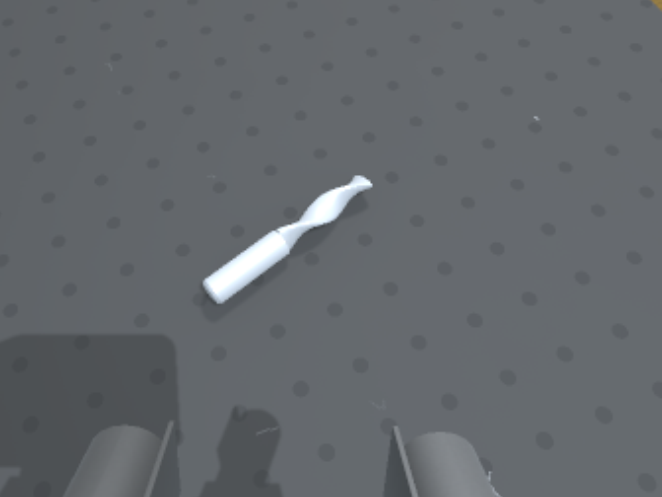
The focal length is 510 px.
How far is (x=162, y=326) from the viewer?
0.21 metres

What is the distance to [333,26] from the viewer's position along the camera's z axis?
0.30 metres

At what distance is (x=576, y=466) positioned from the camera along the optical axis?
0.639 feet

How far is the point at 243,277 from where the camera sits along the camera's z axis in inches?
8.43

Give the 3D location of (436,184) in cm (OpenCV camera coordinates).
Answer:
(5.0, -3.0, 25.5)

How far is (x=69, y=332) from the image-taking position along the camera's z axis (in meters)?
0.21

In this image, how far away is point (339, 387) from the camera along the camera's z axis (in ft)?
0.67

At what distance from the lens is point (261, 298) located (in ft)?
0.72

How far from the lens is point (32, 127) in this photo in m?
0.26

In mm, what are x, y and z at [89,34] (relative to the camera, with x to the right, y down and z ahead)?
(-141, -124, 295)

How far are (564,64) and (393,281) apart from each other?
0.541 ft

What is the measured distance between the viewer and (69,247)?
22.8cm

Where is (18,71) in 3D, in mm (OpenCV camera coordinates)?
(-176, -99, 280)
